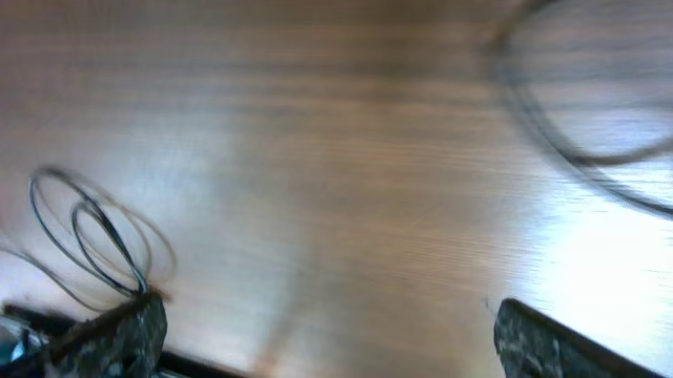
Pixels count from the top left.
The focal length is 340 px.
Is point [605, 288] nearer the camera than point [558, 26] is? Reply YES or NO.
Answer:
NO
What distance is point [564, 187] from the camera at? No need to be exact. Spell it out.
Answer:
Five inches
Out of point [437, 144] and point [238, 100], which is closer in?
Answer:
Point [437, 144]
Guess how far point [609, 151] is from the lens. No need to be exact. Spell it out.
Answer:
Five inches
